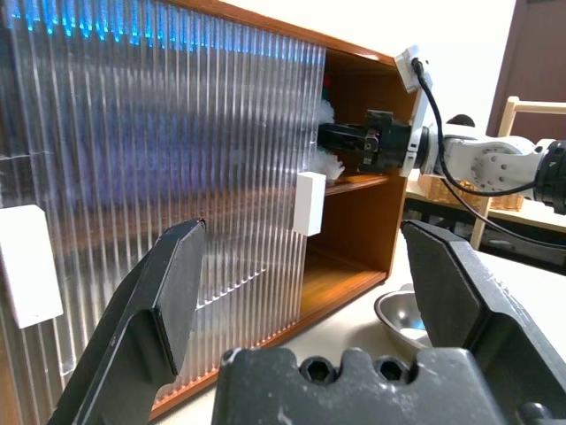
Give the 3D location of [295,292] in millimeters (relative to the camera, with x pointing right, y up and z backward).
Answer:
(12, -81, -360)

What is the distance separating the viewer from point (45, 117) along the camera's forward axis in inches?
6.59

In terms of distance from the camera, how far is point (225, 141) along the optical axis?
25.2 centimetres

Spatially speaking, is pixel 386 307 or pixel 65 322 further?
pixel 386 307

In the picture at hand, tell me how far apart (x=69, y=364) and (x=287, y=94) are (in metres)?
0.240

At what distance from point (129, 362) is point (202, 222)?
0.163 ft

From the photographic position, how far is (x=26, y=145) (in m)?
0.165

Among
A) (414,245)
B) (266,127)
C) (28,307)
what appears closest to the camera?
(414,245)

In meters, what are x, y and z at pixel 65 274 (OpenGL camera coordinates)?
(-0.121, -0.034, -0.191)

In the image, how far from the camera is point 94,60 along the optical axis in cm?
17.8

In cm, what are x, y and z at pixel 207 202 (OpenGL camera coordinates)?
(-5.6, 0.8, -25.6)

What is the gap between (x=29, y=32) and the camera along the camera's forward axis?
0.502ft

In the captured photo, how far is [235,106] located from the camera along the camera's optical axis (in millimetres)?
250

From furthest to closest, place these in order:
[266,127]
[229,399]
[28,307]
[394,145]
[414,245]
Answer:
1. [394,145]
2. [266,127]
3. [28,307]
4. [414,245]
5. [229,399]

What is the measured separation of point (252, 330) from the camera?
32.7cm

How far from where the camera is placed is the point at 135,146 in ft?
0.680

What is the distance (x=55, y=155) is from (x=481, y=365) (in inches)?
7.78

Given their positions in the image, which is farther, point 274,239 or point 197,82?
point 274,239

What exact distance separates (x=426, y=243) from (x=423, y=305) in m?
0.017

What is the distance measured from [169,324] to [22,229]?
136 mm

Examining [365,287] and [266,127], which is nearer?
[266,127]

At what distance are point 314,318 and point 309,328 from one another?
13 millimetres

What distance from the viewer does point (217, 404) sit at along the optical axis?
5.5cm
